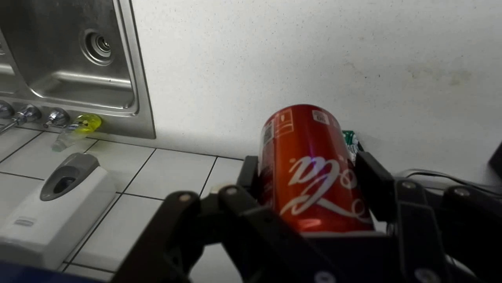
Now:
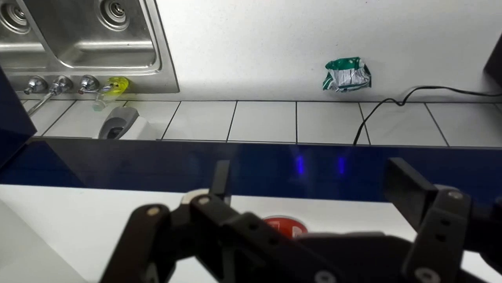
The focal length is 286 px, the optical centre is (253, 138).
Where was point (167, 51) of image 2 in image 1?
[146, 96]
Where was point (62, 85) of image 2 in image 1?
[30, 114]
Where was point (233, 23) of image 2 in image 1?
[221, 78]
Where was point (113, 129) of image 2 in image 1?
[64, 179]
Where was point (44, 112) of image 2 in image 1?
[5, 139]
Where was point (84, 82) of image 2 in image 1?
[53, 115]
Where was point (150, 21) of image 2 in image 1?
[131, 64]
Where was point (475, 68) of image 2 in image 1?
[479, 159]
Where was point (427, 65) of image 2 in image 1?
[427, 150]
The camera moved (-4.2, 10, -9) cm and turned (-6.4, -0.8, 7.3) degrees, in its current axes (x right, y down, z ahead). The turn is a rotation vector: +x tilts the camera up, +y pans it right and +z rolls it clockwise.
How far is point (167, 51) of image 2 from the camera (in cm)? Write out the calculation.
In image 1: (146, 96)
Lens distortion: small
Without the rotation = (146, 96) rotated by (6.4, 0.8, -7.3) degrees = (142, 77)
Parallax in y = 77 − 51 = 26 px
Pixels from centre = 77 − 138 = -61 px
Depth = (focal length × move down − pixels from centre × move ahead) / parallax = (286 × 10 − (-61) × (-9)) / 26 = (2860 − 549) / 26 = 2311 / 26 = 88.9 cm
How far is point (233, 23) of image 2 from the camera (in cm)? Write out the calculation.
In image 1: (221, 78)
Lens distortion: small
Without the rotation = (221, 78) rotated by (6.4, 0.8, -7.3) degrees = (215, 48)
Parallax in y = 48 − 23 = 25 px
Pixels from centre = 48 − 138 = -90 px
Depth = (focal length × move down − pixels from centre × move ahead) / parallax = (286 × 10 − (-90) × (-9)) / 25 = (2860 − 810) / 25 = 2050 / 25 = 82.0 cm
